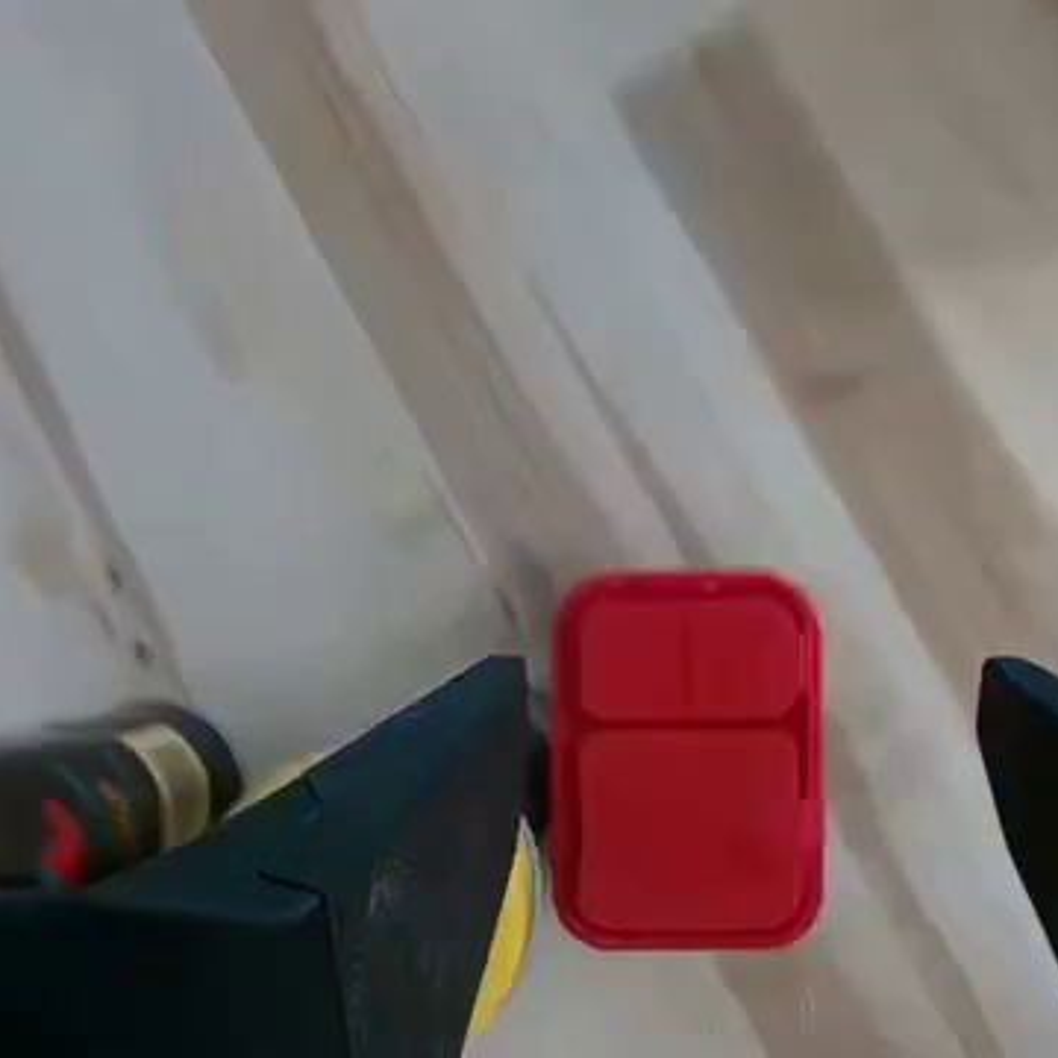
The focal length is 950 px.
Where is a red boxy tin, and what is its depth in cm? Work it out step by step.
Position in the image: (689, 648)
Endpoints: (686, 574), (686, 947)
Apparent size = 947 - 574 = 373 px
Actual size ≈ 6.5 cm
Distance = focal length · actual size / apparent size = 950 · 6.5 / 373 = 16.6 cm
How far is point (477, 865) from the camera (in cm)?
8.6
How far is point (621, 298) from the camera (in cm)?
25.3
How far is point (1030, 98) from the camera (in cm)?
25.6
